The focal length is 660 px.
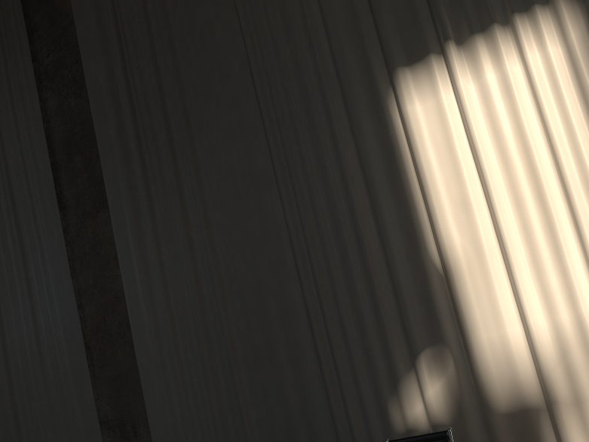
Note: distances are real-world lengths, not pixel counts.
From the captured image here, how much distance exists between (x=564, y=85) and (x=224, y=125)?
3745 mm

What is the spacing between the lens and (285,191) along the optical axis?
25.0 feet

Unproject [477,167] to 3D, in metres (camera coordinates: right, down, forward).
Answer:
(1.78, -0.51, 6.71)

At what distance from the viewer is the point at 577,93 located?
20.9 ft

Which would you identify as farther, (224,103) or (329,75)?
(224,103)

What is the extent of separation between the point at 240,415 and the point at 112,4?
18.9 ft

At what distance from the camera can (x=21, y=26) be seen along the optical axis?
33.5 ft

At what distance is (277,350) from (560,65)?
158 inches

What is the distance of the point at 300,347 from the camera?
729 centimetres

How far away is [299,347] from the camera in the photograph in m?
7.30

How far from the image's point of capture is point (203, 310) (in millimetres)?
7983

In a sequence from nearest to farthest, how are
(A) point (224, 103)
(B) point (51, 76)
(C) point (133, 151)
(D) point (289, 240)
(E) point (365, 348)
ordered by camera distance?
(E) point (365, 348), (D) point (289, 240), (A) point (224, 103), (C) point (133, 151), (B) point (51, 76)

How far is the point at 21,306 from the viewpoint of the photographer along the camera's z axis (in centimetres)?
950

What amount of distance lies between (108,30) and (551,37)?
570 cm

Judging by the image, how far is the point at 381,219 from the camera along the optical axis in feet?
23.0

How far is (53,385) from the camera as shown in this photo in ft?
29.6

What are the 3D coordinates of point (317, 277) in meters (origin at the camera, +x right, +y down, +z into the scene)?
(0.25, 0.62, 7.26)

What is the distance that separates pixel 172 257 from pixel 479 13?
438cm

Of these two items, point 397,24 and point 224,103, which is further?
point 224,103

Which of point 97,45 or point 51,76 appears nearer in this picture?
point 97,45

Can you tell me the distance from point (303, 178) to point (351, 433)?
2.87 meters

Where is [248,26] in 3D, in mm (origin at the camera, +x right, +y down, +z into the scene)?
(-554, -2287, 8168)

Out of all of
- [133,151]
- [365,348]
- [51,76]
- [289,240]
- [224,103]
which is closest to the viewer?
[365,348]
